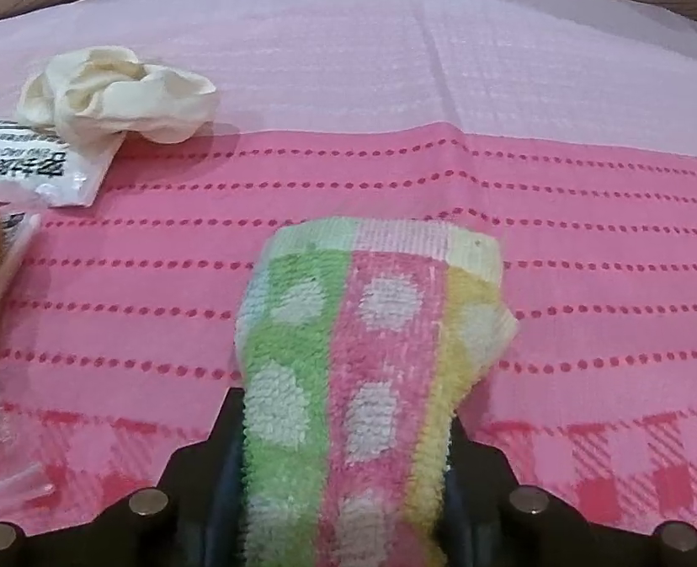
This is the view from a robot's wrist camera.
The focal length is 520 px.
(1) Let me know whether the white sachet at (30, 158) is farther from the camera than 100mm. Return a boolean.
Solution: true
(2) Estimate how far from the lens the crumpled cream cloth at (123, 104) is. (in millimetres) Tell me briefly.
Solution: Roughly 165mm.
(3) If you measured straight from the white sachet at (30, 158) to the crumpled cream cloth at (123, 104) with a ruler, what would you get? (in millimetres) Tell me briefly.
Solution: Looks like 53mm.
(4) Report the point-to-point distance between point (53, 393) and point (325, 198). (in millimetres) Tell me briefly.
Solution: About 111mm.
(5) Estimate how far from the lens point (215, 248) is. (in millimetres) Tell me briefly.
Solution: Approximately 167mm.
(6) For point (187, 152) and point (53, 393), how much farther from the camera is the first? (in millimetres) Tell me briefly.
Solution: Estimated 69mm.
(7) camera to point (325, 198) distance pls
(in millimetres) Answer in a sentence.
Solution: It's about 181mm away.
